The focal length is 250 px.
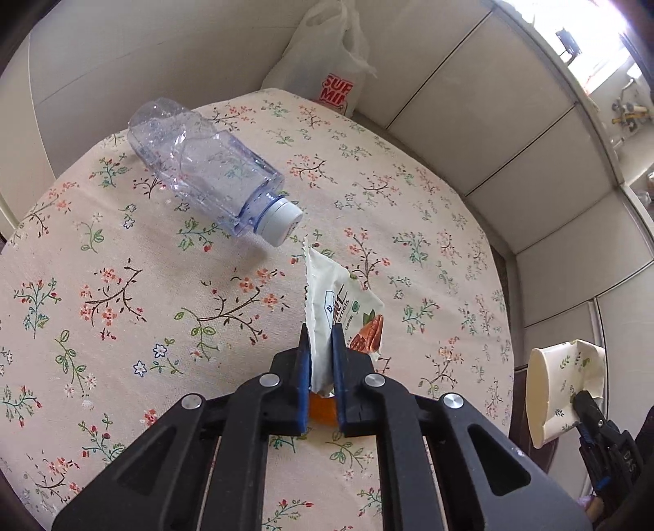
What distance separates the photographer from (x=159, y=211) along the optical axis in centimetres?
16.1

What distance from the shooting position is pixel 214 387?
13.3cm

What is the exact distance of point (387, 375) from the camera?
0.617 feet

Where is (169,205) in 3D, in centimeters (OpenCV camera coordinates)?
(-12.0, -5.1, 16.6)

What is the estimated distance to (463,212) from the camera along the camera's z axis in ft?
1.255

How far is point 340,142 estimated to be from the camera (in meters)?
0.297

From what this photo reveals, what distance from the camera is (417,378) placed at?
199 millimetres

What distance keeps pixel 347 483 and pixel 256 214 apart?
0.203 meters

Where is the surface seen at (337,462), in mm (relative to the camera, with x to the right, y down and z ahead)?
(11, 138, 141)

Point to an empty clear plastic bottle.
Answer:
[209,172]

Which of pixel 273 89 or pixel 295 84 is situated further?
pixel 295 84

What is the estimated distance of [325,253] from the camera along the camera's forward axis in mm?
213

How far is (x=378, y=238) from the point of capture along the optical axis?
0.816 ft

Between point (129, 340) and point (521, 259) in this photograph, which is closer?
point (129, 340)

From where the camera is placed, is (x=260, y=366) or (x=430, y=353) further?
(x=430, y=353)

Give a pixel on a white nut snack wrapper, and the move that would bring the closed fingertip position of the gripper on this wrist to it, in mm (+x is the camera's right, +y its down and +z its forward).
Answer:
(348, 311), offset (16, -10, 23)

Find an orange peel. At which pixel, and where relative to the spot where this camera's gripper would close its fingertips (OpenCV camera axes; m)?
(321, 411), offset (0.000, 0.056, 0.014)

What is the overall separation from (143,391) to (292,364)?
4.24 inches

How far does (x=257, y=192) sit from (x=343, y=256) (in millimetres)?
96

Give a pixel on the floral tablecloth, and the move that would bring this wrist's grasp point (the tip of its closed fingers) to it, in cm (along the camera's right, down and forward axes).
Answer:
(123, 286), offset (-13.2, -2.4, -0.2)

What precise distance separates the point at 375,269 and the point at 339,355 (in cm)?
14.3
